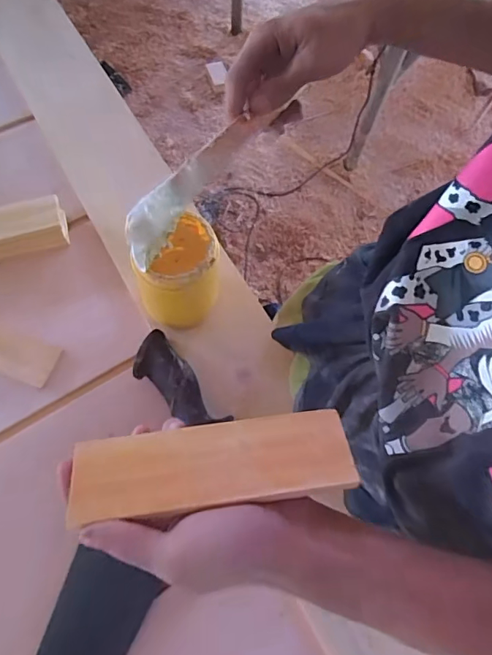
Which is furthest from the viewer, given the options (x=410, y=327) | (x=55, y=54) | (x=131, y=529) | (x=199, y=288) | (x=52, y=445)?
(x=55, y=54)

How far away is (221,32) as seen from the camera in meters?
1.847

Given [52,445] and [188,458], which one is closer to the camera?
[188,458]

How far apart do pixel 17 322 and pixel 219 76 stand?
5.001 ft

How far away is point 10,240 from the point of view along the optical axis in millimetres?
593

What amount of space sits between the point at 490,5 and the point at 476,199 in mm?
182

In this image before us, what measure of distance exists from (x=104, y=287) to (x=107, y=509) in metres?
0.378

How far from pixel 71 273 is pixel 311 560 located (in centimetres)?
47.2

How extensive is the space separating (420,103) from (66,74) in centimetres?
141.4

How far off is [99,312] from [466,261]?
17.63 inches

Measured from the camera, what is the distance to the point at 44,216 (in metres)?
0.602

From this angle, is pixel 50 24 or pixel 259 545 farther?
pixel 50 24

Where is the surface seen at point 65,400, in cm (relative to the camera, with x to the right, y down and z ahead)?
(-21.5, 8.0, 58.6)

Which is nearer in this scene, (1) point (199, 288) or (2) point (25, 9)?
(1) point (199, 288)

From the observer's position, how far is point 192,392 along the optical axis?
0.564 m

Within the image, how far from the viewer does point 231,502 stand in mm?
325

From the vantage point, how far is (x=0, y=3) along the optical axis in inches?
30.37

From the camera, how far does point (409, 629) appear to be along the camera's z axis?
0.320 m

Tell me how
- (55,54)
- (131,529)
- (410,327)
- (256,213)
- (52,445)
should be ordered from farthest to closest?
(256,213) → (55,54) → (52,445) → (410,327) → (131,529)

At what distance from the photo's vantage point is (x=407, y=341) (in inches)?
14.07

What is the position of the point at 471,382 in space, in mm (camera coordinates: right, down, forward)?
(154, 33, 351)

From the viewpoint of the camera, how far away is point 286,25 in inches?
12.74

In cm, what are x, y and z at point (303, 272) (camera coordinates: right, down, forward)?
(18.4, -19.0, 155.4)
